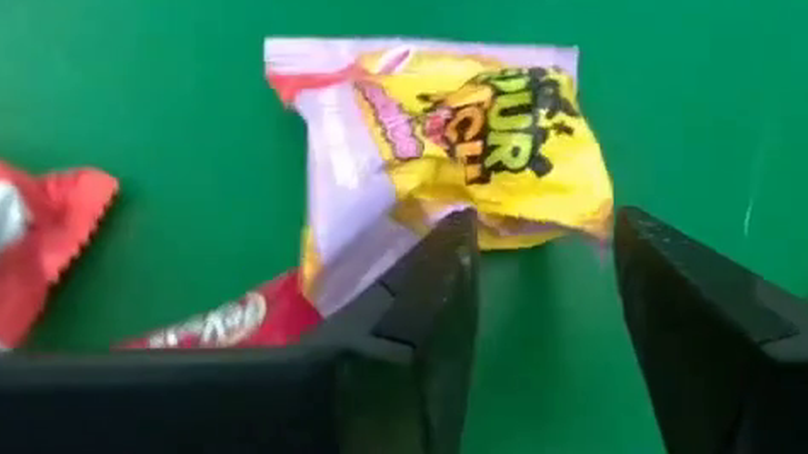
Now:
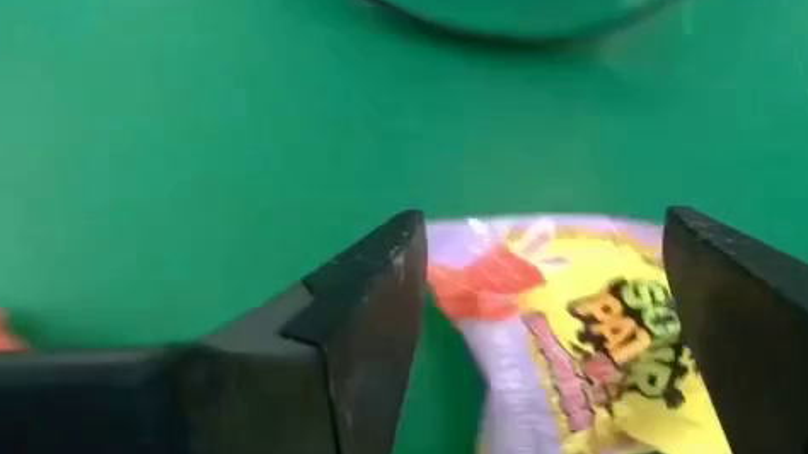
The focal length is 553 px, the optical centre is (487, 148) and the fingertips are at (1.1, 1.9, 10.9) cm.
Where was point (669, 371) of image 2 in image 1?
[530, 138]
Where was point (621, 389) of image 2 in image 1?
[482, 167]
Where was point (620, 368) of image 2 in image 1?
[478, 141]
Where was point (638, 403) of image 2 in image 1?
[504, 180]
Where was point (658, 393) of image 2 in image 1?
[523, 164]
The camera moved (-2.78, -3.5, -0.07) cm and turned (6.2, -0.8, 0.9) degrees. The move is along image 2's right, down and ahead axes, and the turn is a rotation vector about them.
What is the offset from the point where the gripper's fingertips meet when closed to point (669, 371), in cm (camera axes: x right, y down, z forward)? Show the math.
Match in image 1: (530, 138)
Lens distortion: small
Corrected for the turn = (530, 138) rotated by (-6.2, 0.8, -0.9) degrees = (538, 197)
Parallax in y = 197 - 371 = -174 px
Pixels from centre = 197 - 148 = 49 px
Depth = (focal length · move down - pixels from centre · move ahead) / parallax = (553 · (-3.5) - 49 · (-0.07)) / (-174) = (-1935.5 - (-3.43)) / (-174) = -1932.07 / (-174) = 11.1 cm
Right of the camera = (x - centre x) · depth / focal length = (669 - 487) · 11.1 / 553 = 3.7 cm
Down from the camera = (y - centre y) · depth / focal length = (371 - 148) · 11.1 / 553 = 4.5 cm
Offset = (right, down, depth) - fingertips = (3.7, 4.5, 11.1) - (1.1, 1.9, 10.9) = (2.6, 2.6, 0.2) cm
Between the fingers? no
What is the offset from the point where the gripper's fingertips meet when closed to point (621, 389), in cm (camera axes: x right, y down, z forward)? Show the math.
Match in image 1: (482, 167)
Lens distortion: small
Corrected for the turn = (482, 167) rotated by (-6.2, 0.8, -0.9) degrees = (490, 227)
Parallax in y = 227 - 389 = -162 px
Pixels from centre = 227 - 148 = 79 px
Depth = (focal length · move down - pixels from centre · move ahead) / parallax = (553 · (-3.5) - 79 · (-0.07)) / (-162) = (-1935.5 - (-5.53)) / (-162) = -1929.97 / (-162) = 11.9 cm
Right of the camera = (x - centre x) · depth / focal length = (621 - 487) · 11.9 / 553 = 2.9 cm
Down from the camera = (y - centre y) · depth / focal length = (389 - 148) · 11.9 / 553 = 5.2 cm
Offset = (right, down, depth) - fingertips = (2.9, 5.2, 11.9) - (1.1, 1.9, 10.9) = (1.8, 3.3, 1.0) cm
Between the fingers? no
